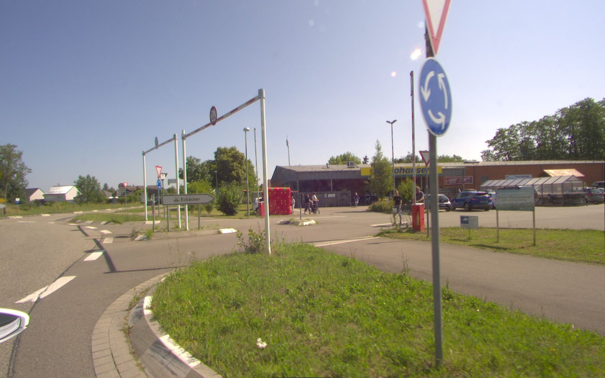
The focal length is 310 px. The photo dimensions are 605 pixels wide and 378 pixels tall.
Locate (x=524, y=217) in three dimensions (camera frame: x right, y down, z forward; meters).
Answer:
(12.78, 1.25, 17.84)

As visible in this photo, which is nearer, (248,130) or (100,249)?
(100,249)

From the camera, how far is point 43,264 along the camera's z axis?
696cm

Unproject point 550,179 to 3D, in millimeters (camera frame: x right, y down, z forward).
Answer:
(23391, -1385, 29196)

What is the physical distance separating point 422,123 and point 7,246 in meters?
12.1

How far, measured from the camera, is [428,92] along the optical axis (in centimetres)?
230

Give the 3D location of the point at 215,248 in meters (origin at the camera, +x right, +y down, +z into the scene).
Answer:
(-2.57, 1.50, 9.05)

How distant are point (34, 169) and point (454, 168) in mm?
47684

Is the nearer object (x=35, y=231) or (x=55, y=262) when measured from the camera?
(x=55, y=262)

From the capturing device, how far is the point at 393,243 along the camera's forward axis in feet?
31.6

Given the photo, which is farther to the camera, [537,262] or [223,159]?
[223,159]

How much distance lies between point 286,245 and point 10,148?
29.2 meters

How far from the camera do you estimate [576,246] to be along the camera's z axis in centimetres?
842

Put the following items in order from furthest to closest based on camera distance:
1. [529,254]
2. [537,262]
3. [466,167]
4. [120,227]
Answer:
[466,167] → [120,227] → [529,254] → [537,262]

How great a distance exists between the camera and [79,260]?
7332 mm

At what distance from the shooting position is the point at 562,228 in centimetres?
1212

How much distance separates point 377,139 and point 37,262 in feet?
94.9

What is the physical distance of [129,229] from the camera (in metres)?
13.7

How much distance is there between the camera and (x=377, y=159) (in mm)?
31191

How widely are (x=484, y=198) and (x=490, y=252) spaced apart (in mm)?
19388

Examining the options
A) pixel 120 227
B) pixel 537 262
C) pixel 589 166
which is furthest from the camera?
pixel 589 166

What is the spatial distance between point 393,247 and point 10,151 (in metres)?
31.5

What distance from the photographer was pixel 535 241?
9401mm
